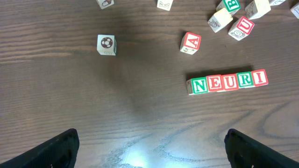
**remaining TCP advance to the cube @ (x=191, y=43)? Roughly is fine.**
22 centimeters

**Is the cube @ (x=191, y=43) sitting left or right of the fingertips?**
right

